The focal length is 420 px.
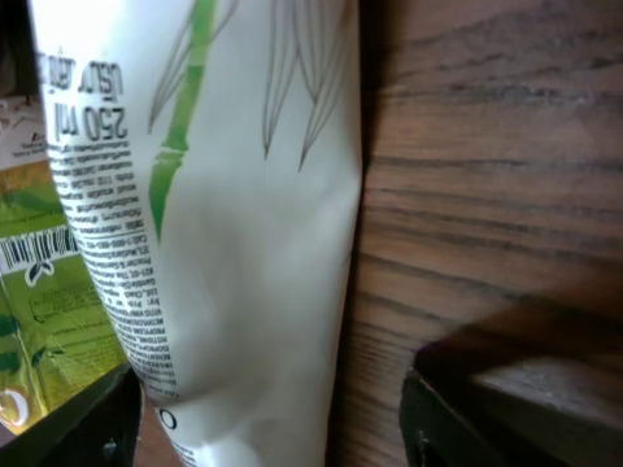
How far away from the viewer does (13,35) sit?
14.3 centimetres

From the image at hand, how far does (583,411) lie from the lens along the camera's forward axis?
8.3 centimetres

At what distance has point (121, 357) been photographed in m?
0.15

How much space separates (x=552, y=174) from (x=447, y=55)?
27 millimetres

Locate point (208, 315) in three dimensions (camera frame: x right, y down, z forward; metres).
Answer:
(-0.019, 0.015, 0.075)

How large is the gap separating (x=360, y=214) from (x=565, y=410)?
54mm

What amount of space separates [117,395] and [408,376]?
6.0 cm

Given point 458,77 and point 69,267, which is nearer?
point 458,77

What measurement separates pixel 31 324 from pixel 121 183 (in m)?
0.10

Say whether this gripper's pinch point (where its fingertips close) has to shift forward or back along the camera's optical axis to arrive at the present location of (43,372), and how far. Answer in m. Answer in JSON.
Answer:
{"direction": "forward", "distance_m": 0.044}

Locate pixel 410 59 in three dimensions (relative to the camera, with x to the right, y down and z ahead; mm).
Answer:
(18, -33, 80)

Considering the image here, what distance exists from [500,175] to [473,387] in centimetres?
4.6

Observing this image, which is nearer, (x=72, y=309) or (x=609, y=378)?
(x=609, y=378)

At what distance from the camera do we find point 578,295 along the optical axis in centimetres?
7.7

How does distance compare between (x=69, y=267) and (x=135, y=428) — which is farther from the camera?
(x=69, y=267)

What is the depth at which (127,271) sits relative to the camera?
0.220 feet

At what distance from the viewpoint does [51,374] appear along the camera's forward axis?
0.14 m

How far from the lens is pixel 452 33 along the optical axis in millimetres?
75

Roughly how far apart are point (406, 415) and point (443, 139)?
0.195 feet

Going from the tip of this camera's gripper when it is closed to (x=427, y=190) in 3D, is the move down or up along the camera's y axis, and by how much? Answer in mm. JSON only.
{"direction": "up", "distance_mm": 43}

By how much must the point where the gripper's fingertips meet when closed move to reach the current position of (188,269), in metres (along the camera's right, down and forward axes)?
(-0.011, -0.028, -0.025)

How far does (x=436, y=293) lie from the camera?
9.2 cm

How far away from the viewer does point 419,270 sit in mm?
92

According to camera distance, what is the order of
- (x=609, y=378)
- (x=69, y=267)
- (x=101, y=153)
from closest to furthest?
1. (x=101, y=153)
2. (x=609, y=378)
3. (x=69, y=267)

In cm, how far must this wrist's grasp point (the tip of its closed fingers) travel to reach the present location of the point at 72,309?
8.5

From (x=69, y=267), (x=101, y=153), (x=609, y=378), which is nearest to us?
(x=101, y=153)

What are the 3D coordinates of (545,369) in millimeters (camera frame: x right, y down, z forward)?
(44, 26, 84)
